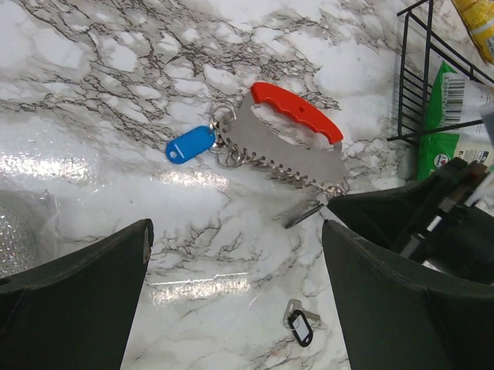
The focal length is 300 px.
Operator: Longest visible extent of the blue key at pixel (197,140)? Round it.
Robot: Approximately 5 centimetres.
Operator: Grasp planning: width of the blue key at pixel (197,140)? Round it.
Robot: roughly 2 centimetres
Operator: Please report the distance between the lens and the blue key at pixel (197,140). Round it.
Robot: It's roughly 27 centimetres from the lens.
